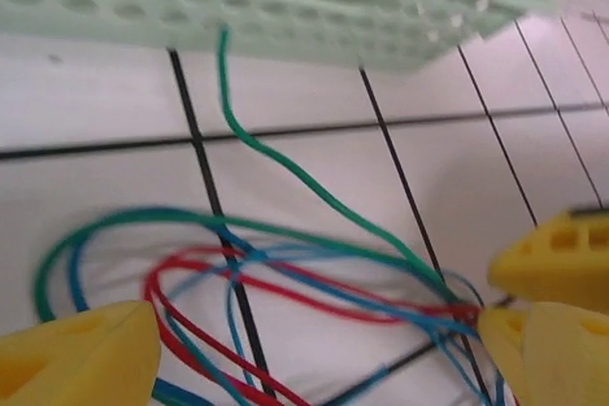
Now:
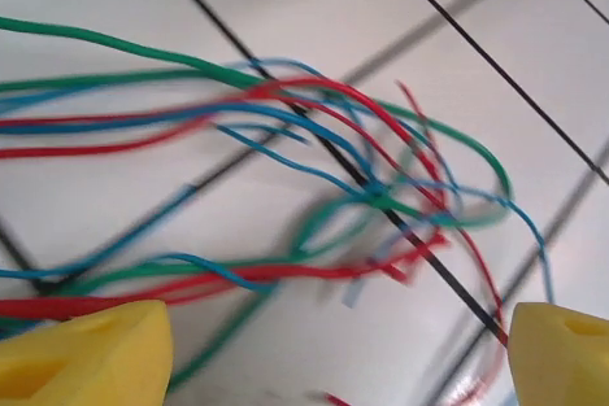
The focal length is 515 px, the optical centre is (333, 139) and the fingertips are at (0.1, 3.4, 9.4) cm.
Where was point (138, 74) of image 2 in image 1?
[369, 251]
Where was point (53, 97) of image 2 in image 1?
[318, 254]
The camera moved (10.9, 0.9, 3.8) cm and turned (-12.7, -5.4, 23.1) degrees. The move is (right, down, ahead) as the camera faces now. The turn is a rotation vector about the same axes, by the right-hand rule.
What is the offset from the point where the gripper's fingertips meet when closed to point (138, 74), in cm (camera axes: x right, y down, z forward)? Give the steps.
In image 1: (369, 251)
Lens distortion: small
Corrected for the turn = (369, 251) rotated by (12.7, 5.4, -23.1) degrees = (434, 106)
Shift in x = 434 − 138 = 296 px
Pixels from centre = 434 − 333 = 101 px
Depth = (focal length × move right − pixels from centre × move ahead) ÷ shift = (515 × 10.9 − 101 × 3.8) ÷ 296 = (5613.5 − 383.8) ÷ 296 = 5229.7 ÷ 296 = 17.7 cm
Right of the camera = (x − centre x) × depth ÷ focal length = (138 − 333) × 17.7 ÷ 515 = -6.7 cm
Down from the camera = (y − centre y) × depth ÷ focal length = (74 − 139) × 17.7 ÷ 515 = -2.2 cm
Offset = (right, down, depth) − fingertips = (-6.7, -2.2, 17.7) − (0.1, 3.4, 9.4) = (-6.8, -5.6, 8.3) cm
Would the fingertips close on that exact spot? no
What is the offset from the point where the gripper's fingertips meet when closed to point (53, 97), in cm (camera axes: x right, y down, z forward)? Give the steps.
In image 1: (318, 254)
Lens distortion: small
Corrected for the turn = (318, 254) rotated by (12.7, 5.4, -23.1) degrees = (388, 128)
Shift in x = 388 − 53 = 335 px
Pixels from centre = 388 − 333 = 55 px
Depth = (focal length × move right − pixels from centre × move ahead) ÷ shift = (515 × 10.9 − 55 × 3.8) ÷ 335 = (5613.5 − 209) ÷ 335 = 5404.5 ÷ 335 = 16.1 cm
Right of the camera = (x − centre x) × depth ÷ focal length = (53 − 333) × 16.1 ÷ 515 = -8.8 cm
Down from the camera = (y − centre y) × depth ÷ focal length = (97 − 139) × 16.1 ÷ 515 = -1.3 cm
Offset = (right, down, depth) − fingertips = (-8.8, -1.3, 16.1) − (0.1, 3.4, 9.4) = (-8.9, -4.7, 6.7) cm
Would the fingertips close on that exact spot? no
